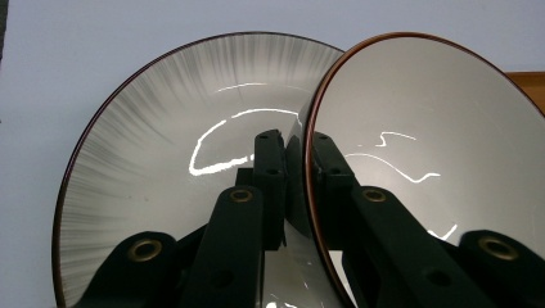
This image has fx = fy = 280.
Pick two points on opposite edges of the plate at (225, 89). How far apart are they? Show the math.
Actual span ≈ 13.6 cm
Opposite edges: (54, 272), (273, 33)
Span in the image = √((273 - 54)² + (272 - 33)²) = 324 px
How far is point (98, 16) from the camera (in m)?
0.160
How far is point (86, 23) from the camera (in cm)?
15.6
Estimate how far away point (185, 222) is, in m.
0.126
